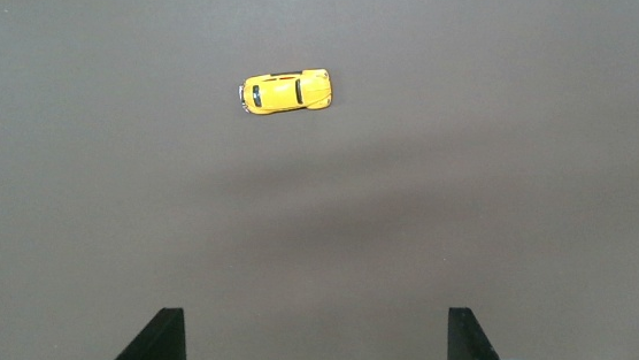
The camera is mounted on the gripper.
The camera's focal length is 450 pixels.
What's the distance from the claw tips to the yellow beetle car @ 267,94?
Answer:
0.39 metres
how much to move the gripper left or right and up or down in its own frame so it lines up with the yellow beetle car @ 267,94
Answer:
left: 0.08 metres / up: 0.09 metres
